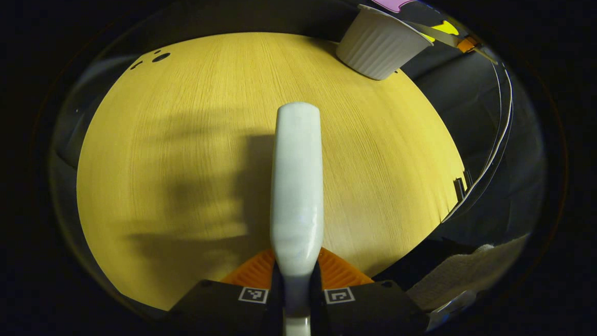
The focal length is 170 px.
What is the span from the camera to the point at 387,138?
0.912 feet

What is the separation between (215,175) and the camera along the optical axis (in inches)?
6.83

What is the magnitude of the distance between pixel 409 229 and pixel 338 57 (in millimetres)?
498

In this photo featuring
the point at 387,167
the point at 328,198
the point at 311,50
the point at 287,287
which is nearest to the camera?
the point at 287,287

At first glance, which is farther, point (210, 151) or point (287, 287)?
point (210, 151)

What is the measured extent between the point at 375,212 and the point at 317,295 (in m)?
0.188

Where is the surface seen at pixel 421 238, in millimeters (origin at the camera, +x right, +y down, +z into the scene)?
(248, 157, 231)

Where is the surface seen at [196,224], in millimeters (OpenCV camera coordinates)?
(-114, 71, 148)

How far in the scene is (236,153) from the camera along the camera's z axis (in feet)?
0.623

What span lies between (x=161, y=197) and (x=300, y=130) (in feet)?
0.586

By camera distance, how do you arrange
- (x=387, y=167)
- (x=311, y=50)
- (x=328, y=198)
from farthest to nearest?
(x=311, y=50) > (x=387, y=167) > (x=328, y=198)

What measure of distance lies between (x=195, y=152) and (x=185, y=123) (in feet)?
0.185

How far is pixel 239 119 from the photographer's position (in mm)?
206

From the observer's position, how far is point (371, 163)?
0.804 feet

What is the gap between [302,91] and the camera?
0.257 meters

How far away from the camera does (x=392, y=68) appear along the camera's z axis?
0.296 m

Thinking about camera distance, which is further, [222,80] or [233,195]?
[222,80]

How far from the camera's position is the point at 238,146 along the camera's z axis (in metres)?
0.193

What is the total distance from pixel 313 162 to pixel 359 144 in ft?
0.551

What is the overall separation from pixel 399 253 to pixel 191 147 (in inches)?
14.54

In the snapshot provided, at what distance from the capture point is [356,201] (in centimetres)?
21.5

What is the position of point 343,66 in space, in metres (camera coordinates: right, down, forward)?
(0.117, -0.300, 0.338)

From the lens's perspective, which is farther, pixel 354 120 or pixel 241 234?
pixel 354 120
